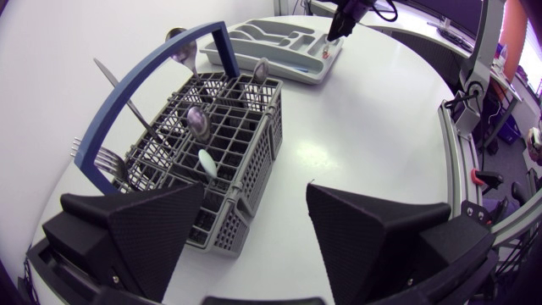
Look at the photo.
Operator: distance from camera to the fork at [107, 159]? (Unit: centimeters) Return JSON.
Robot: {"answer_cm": 12.0}
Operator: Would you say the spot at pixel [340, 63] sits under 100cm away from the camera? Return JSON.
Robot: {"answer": true}
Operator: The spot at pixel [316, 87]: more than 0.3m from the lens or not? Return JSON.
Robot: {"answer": true}
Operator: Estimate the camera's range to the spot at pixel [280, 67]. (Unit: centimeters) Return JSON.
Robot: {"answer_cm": 40.7}
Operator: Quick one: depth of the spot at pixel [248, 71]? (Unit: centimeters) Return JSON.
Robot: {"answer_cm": 48.4}
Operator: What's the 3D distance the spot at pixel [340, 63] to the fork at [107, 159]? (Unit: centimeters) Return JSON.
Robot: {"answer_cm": 54.9}
